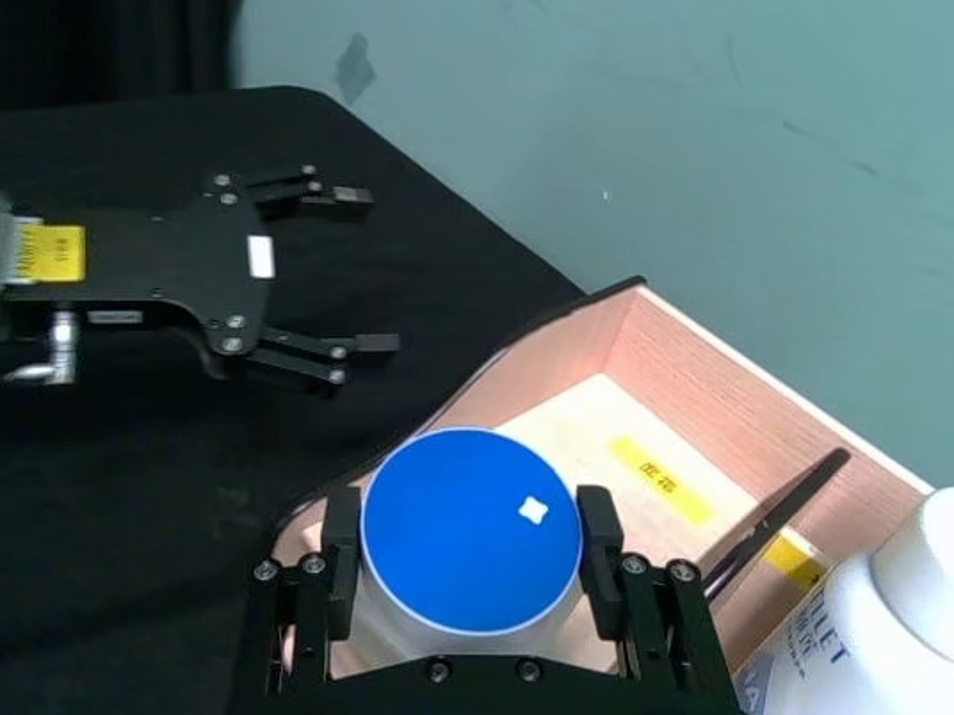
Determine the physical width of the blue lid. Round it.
5cm
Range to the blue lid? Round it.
15cm
